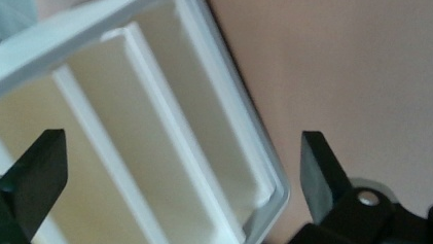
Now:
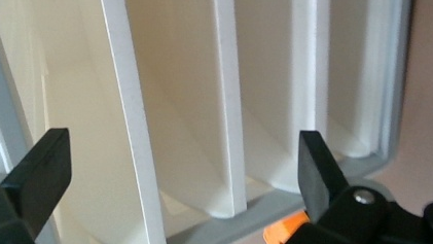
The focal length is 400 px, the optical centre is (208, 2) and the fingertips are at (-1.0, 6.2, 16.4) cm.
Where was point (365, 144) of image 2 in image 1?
[265, 190]
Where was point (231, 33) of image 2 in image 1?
[119, 164]
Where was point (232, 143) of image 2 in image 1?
[157, 240]
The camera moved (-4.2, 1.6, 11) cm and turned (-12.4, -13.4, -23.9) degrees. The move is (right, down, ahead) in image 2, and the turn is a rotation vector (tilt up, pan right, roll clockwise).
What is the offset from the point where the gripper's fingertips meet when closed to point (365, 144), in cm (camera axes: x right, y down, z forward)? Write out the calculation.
Same point in image 1: (265, 190)
Lens distortion: small
With the camera's turn undone = (265, 190) rotated by (12.4, 13.4, 23.9) degrees = (292, 125)
Disparity in x = 292 − 365 = -73 px
Pixels from centre = 292 − 208 = 84 px
Depth = (focal length × move right − pixels from centre × move ahead) ÷ disparity = (400 × (-4.2) − 84 × 11) ÷ (-73) = (-1680 − 924) ÷ (-73) = -2604 ÷ (-73) = 35.7 cm
Right of the camera ≈ 14.1 cm
Down from the camera ≈ 12.8 cm
From the fingertips = (right, down, depth) − fingertips = (14.1, 12.8, 35.7) − (-1.0, 6.2, 16.4) = (15.1, 6.6, 19.3) cm
Would closing now pinch that exact spot? no
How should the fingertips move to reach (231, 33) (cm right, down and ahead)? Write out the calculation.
Same point in image 1: (119, 164)
Lens distortion: small
With the camera's turn undone = (119, 164) rotated by (12.4, 13.4, 23.9) degrees = (178, 42)
Disparity in x = 178 − 231 = -53 px
Pixels from centre = 178 − 208 = -30 px
Depth = (focal length × move right − pixels from centre × move ahead) ÷ disparity = (400 × (-4.2) − (-30) × 11) ÷ (-53) = (-1680 − (-330)) ÷ (-53) = -1350 ÷ (-53) = 25.5 cm
Right of the camera = (x − centre x) × depth ÷ focal length = (231 − 208) × 25.5 ÷ 400 = 1.5 cm
Down from the camera = (y − centre y) × depth ÷ focal length = (33 − 2) × 25.5 ÷ 400 = 2.0 cm
From the fingertips = (right, down, depth) − fingertips = (1.5, 2.0, 25.5) − (-1.0, 6.2, 16.4) = (2.5, -4.2, 9.1) cm
Would closing now pinch that exact spot? no
